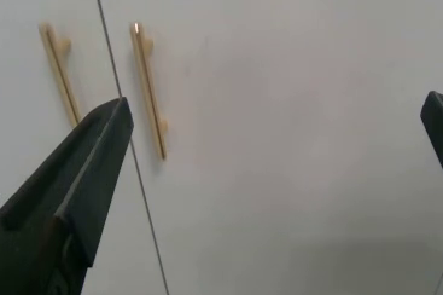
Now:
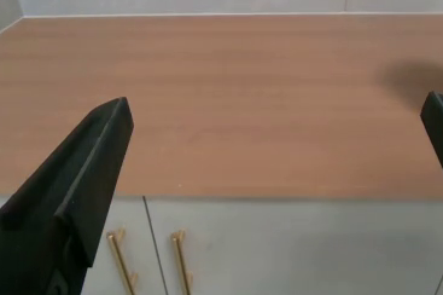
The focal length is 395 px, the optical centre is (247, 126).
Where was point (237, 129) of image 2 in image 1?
out of view
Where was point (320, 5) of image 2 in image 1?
out of view
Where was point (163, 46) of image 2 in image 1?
out of view
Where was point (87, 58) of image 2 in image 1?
out of view
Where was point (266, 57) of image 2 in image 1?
out of view
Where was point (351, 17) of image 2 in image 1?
out of view
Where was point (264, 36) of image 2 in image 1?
out of view
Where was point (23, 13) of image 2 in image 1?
out of view
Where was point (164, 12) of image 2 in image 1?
out of view
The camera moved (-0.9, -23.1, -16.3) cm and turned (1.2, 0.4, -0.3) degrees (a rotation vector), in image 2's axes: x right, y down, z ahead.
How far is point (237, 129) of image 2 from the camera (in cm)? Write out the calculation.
In image 1: out of view, so can't triangulate
Depth ≈ 54.3 cm
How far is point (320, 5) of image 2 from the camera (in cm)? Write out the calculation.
In image 1: out of view, so can't triangulate
Depth ≈ 92.7 cm
